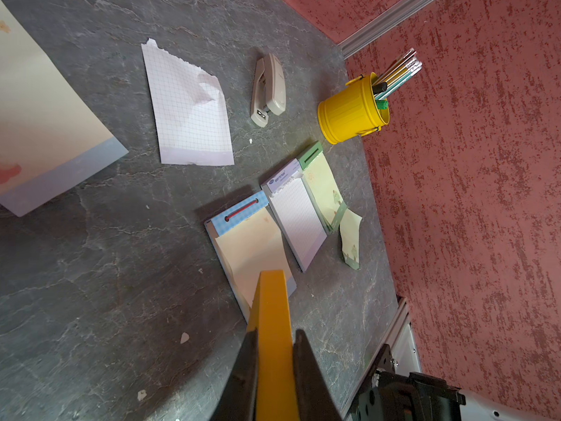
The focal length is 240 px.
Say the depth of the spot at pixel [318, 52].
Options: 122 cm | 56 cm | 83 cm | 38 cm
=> 56 cm
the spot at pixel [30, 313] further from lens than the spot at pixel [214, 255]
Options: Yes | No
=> No
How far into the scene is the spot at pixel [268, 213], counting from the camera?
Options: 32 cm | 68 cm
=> 32 cm
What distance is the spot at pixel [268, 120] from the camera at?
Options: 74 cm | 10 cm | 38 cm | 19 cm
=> 38 cm
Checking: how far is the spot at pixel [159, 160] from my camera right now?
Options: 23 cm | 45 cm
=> 23 cm
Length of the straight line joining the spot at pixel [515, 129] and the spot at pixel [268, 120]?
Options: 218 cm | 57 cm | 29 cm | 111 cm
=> 57 cm
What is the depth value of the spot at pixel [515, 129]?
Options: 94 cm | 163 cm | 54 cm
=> 54 cm
